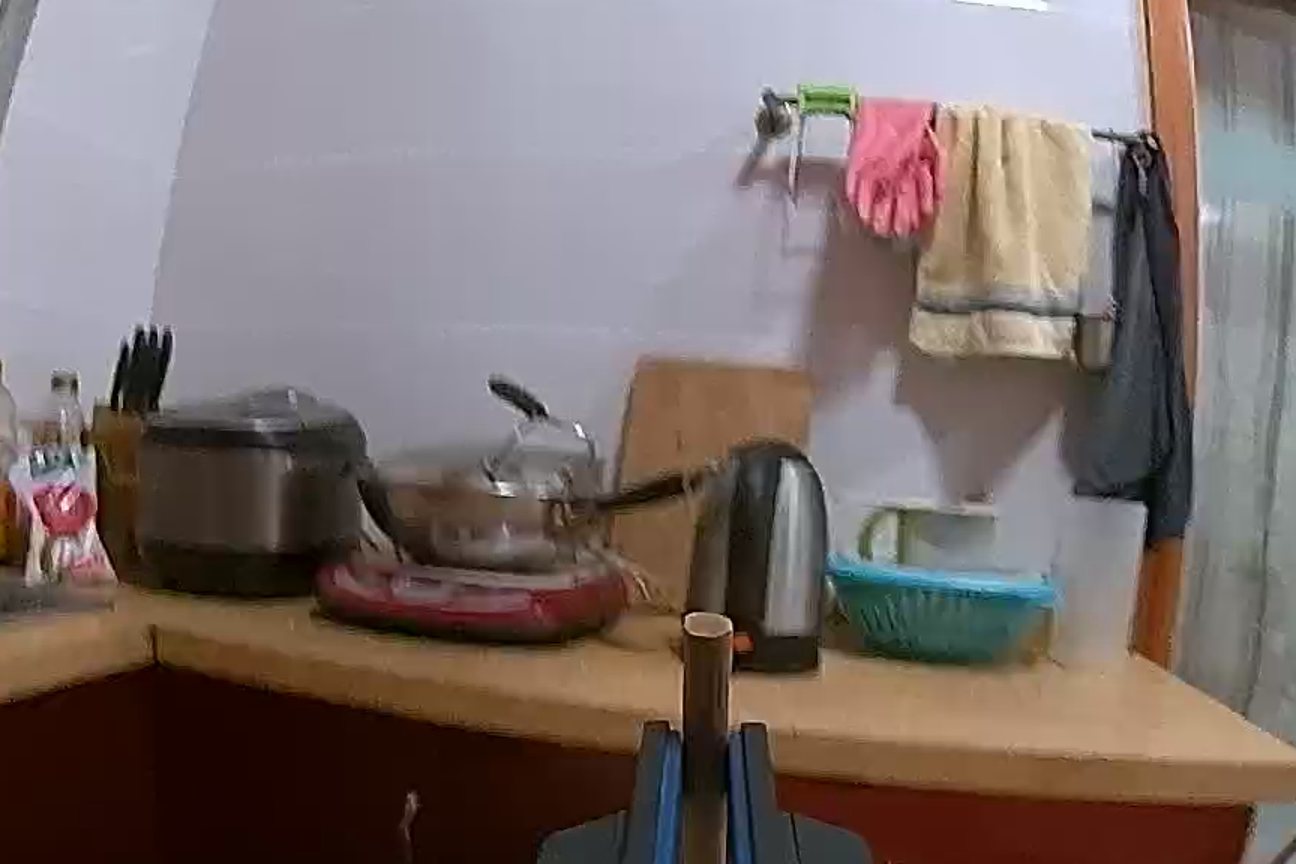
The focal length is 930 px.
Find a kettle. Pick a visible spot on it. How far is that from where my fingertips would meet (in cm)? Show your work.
Where the fingertips would meet: at (707, 766), depth ≈ 13.1 cm
Kettle: at (759, 554), depth ≈ 89.0 cm
Ahead = object depth - fingertip depth = 89.0 - 13.1 = 75.9 cm
Right of the fingertips ≈ 4.9 cm
Down from the fingertips ≈ -0.7 cm
Total distance = √(ahead² + right² + down²) = √(75.9² + 4.9² + (-0.7)²) = 76.1 cm
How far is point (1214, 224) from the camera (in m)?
1.415
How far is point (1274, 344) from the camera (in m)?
1.406
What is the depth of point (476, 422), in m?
1.367
